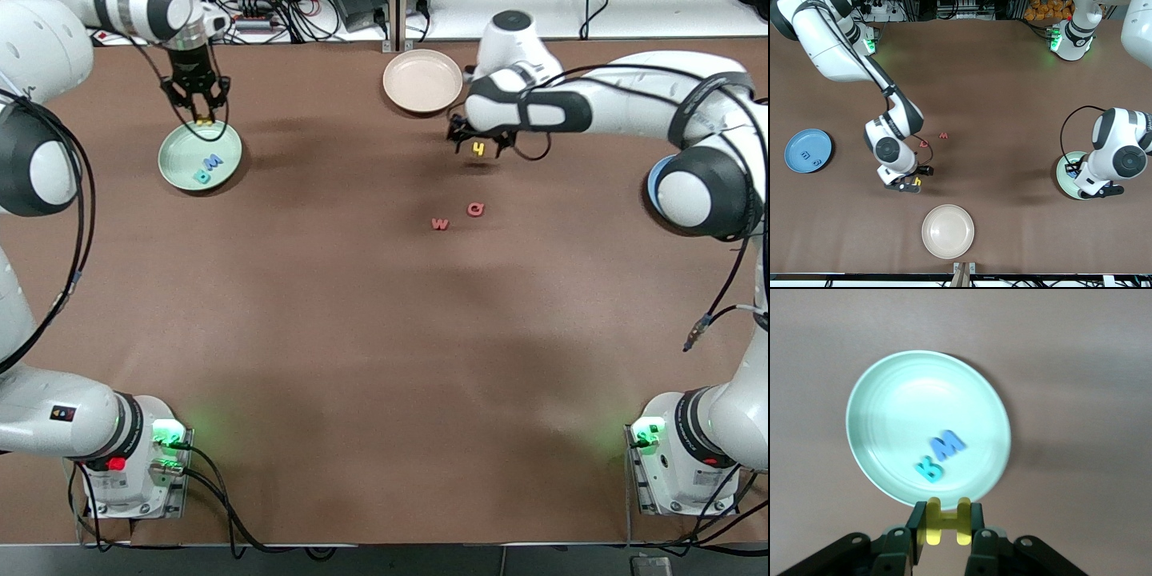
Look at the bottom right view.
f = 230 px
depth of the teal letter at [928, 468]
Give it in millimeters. That's 305 mm.
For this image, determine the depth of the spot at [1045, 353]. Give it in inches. Roughly 9.7 in.
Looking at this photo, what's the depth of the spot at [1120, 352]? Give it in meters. The depth is 0.236 m.
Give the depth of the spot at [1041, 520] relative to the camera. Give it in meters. Depth: 0.317 m.
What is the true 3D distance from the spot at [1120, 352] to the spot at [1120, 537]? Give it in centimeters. Close to 23.8 cm.
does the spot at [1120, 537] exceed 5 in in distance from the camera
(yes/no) Yes
